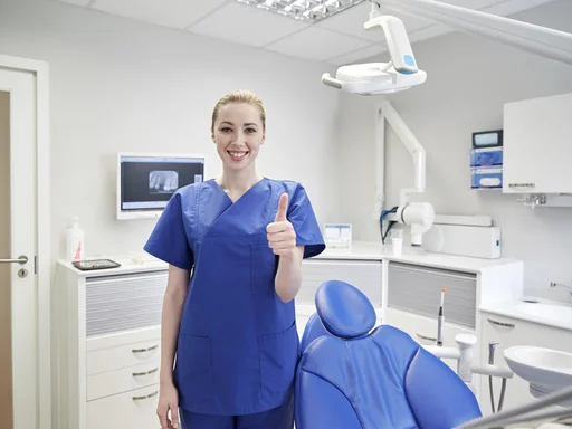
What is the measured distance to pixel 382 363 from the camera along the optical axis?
1.39m

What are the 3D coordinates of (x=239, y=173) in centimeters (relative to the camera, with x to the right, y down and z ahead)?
(-13, -11, 135)

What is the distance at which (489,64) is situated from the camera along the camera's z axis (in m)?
2.84

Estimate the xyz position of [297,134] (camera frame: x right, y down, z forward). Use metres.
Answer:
(0.09, -0.59, 3.58)

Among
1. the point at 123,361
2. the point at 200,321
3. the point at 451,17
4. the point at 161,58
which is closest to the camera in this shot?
the point at 451,17

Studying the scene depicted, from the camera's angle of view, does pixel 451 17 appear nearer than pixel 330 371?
Yes

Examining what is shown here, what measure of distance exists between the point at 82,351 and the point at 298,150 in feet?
6.75

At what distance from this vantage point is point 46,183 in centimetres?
247

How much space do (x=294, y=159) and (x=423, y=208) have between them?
3.58ft

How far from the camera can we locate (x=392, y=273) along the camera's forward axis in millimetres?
2862

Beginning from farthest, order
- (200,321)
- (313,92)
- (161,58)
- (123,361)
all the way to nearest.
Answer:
(313,92) > (161,58) > (123,361) > (200,321)

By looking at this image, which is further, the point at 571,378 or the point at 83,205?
the point at 83,205

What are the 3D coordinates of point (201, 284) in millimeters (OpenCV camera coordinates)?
(-224, 185, 1268)

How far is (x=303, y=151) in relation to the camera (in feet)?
11.8

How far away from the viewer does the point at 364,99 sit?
3641 mm

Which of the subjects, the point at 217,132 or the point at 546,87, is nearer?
the point at 217,132

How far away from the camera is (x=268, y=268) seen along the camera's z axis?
4.20ft

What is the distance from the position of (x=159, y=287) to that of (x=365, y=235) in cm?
177

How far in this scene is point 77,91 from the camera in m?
2.57

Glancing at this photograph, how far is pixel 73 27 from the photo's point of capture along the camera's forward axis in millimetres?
2543

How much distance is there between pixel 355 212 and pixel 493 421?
334 centimetres

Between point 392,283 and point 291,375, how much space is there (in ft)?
5.47

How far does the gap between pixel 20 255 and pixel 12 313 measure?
0.97ft
